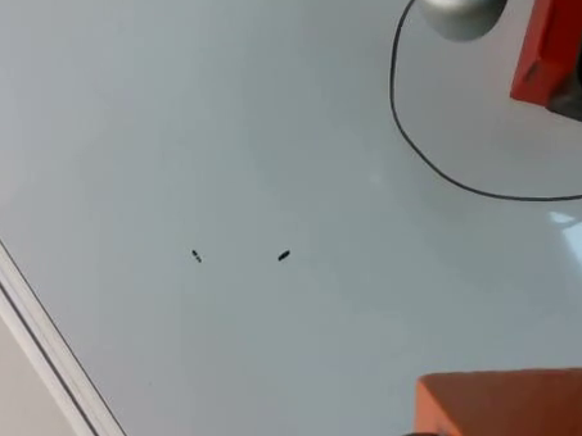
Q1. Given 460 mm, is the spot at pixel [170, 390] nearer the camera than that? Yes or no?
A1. Yes

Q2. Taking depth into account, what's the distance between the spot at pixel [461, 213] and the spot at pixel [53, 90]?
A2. Approximately 189 mm

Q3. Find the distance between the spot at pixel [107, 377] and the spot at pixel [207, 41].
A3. Approximately 155 mm

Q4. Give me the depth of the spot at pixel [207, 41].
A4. Approximately 359 mm

